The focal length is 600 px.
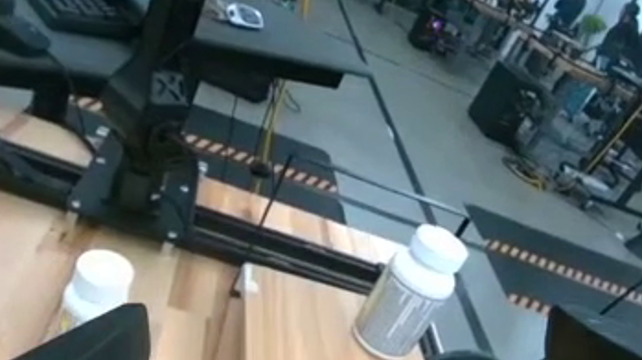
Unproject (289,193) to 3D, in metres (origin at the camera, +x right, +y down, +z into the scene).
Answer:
(-0.147, 0.069, 2.794)

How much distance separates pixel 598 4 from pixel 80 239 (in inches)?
215.83

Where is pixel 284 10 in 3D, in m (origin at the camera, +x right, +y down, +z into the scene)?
(-0.076, -0.345, 1.251)

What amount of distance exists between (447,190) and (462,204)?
0.147 m

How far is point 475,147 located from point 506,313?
7.340 feet

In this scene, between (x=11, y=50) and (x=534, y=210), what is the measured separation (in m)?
3.729

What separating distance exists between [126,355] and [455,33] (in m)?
6.158

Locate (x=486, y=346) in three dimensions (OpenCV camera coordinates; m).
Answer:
(0.660, 0.666, 2.368)

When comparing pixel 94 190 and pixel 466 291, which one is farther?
pixel 466 291

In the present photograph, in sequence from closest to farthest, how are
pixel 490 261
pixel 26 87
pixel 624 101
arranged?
pixel 26 87 → pixel 490 261 → pixel 624 101

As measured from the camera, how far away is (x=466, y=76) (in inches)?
240.14

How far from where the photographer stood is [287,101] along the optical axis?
3.812m

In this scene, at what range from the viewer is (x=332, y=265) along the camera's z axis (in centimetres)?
75.5

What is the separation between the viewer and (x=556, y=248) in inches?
141.47

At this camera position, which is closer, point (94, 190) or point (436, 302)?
point (436, 302)

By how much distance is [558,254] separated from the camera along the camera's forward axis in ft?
11.602

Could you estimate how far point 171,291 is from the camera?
1.993 ft

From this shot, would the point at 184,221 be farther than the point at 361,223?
No

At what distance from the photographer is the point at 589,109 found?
187.26 inches

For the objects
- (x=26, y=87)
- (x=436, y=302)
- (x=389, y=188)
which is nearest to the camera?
(x=436, y=302)

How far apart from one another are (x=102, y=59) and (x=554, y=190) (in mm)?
4250

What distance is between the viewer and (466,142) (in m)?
4.718

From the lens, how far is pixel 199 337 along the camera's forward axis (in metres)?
0.569
